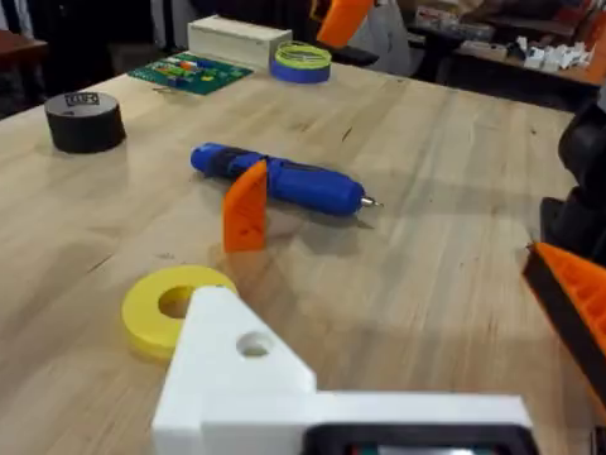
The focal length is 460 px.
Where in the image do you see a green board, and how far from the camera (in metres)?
(192,72), 0.835 metres

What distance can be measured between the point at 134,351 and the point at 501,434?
0.976 feet

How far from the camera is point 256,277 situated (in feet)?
1.362

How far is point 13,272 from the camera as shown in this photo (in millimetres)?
396

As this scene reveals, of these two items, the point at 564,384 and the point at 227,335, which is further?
the point at 564,384

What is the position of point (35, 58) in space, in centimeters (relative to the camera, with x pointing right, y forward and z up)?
(-70.1, 122.9, 44.3)

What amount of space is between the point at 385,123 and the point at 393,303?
1.347 feet

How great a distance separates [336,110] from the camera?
2.501 feet

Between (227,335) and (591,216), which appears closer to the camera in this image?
(227,335)

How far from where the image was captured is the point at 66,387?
1.022 feet

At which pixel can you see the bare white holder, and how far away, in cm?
(234, 367), 12.4 cm

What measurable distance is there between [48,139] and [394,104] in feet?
1.774

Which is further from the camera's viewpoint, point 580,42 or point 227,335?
point 580,42

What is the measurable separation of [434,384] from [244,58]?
0.765 metres

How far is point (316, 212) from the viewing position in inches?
20.07

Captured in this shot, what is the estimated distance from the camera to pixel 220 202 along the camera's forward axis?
51.0cm

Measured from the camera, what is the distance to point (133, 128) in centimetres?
64.3

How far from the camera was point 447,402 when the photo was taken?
0.099m

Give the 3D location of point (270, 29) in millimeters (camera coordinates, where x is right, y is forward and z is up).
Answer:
(-65, 947, 404)
